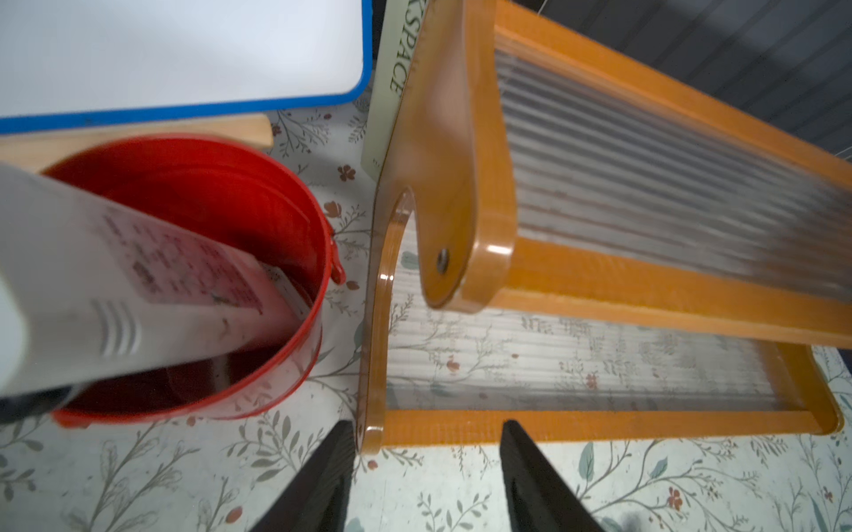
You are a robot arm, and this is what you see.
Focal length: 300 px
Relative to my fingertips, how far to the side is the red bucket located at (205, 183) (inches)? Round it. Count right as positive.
-4
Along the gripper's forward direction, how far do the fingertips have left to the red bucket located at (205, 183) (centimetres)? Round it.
7
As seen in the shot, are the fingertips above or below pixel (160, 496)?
above
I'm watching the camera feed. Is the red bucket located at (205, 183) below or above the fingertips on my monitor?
above
